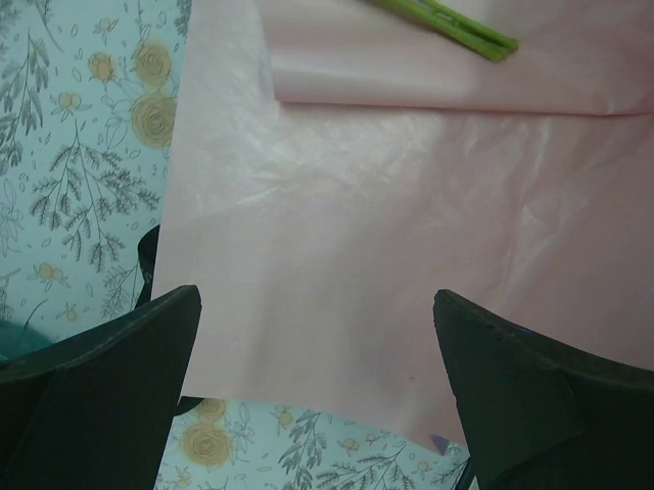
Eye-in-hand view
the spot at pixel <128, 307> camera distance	33.3 centimeters.
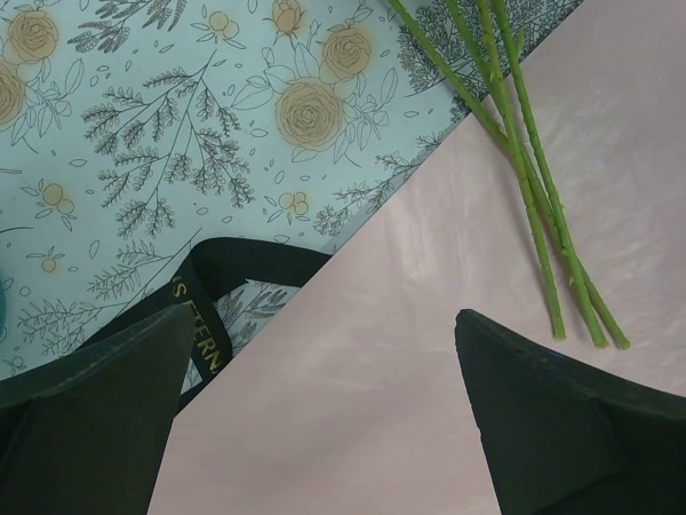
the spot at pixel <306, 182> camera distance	26.5 centimeters.
